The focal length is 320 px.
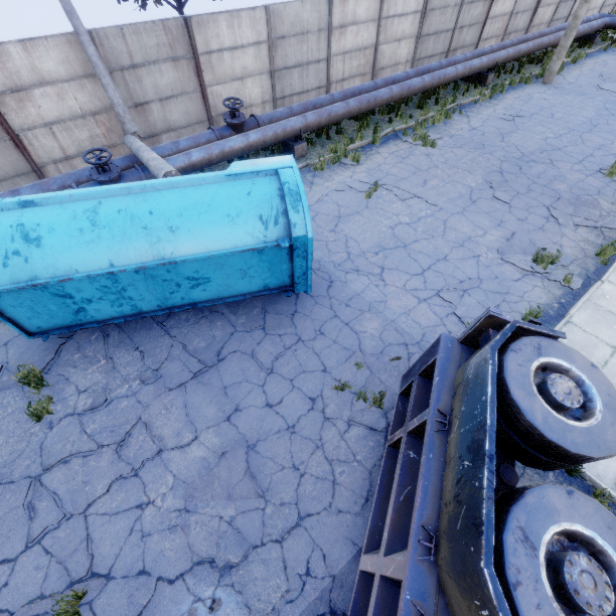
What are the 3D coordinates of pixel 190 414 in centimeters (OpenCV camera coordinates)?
(-211, 193, 581)

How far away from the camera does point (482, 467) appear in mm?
2579

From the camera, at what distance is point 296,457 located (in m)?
5.34

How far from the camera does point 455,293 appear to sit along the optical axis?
7.63 metres

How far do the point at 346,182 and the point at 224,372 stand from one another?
7.66 metres

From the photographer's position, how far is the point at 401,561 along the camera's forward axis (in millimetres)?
2792

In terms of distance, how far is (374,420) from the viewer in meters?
5.66

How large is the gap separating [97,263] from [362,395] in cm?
506

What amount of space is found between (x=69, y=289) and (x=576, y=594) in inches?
283

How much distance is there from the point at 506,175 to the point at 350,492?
37.6ft

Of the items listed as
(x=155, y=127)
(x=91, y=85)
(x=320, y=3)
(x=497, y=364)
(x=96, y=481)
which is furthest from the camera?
(x=320, y=3)

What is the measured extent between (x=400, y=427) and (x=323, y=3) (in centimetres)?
1518

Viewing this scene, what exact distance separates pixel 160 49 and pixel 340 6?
7.43 m

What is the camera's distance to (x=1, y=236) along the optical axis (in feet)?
16.8

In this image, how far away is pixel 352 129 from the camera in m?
13.6

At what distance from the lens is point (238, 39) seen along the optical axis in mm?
11164

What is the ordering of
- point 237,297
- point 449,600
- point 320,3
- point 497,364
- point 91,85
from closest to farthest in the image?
point 449,600
point 497,364
point 237,297
point 91,85
point 320,3

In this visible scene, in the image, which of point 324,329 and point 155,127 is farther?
point 155,127

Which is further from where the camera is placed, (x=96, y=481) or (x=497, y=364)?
(x=96, y=481)

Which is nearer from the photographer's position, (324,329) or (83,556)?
(83,556)

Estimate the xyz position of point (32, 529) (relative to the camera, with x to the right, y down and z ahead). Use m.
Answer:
(-4.04, 3.27, 4.72)

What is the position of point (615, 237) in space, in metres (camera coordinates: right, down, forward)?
(8.61, -1.97, 8.95)

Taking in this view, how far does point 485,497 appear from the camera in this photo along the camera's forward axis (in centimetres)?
240
